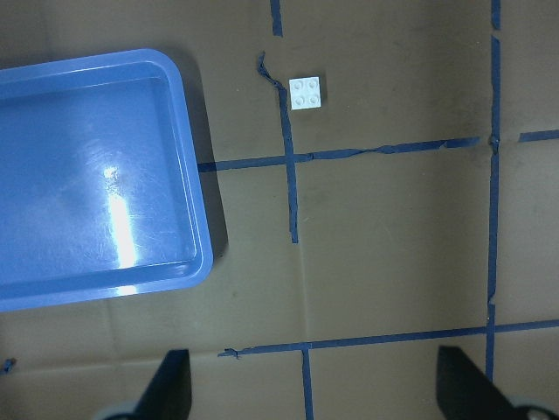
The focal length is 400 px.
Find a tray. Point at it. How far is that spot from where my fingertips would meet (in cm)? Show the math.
Where the fingertips would meet: pixel (312, 359), depth ≈ 16.0 cm
Tray: pixel (194, 176), depth ≈ 43.9 cm
Forward = object depth - fingertip depth = 43.9 - 16.0 = 27.9 cm
Right of the fingertips ≈ -10.9 cm
Down from the fingertips ≈ -9.4 cm
Distance = √(forward² + right² + down²) = √(27.9² + (-10.9)² + (-9.4)²) = 31.4 cm
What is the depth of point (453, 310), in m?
0.510
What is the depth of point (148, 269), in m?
0.489
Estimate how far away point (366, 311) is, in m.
0.509
